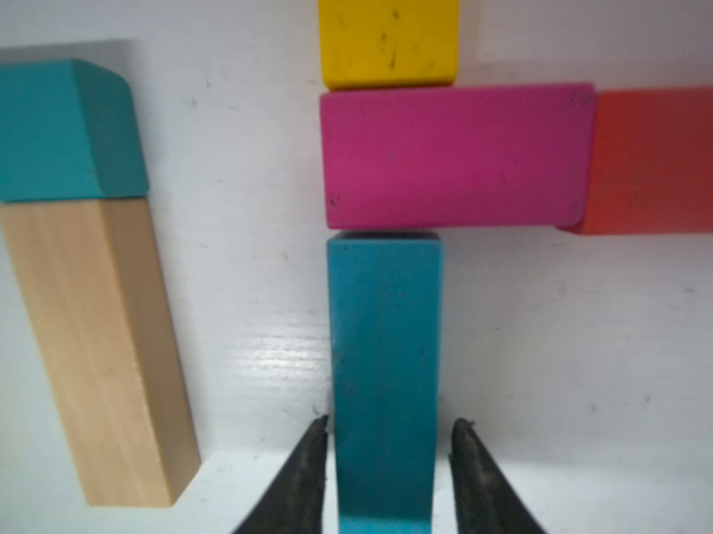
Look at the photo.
how far do the fingers have to go forward to get to the magenta block at (455, 156)
Answer: The fingertips would draw level with the magenta block at (455, 156) after a forward move of 12 mm.
Checking: how far is the blue block at (386, 345) from my camera right now?
Answer: In this image, the depth of the blue block at (386, 345) is roughly 81 mm.
For this frame, decide whether the end effector is aligned with the blue block at (386, 345) to within 20 mm.
Answer: No.
How far are the pincers' tips from the tan block at (94, 345)?
Answer: Right now, the tan block at (94, 345) is 93 mm from the gripper tips.
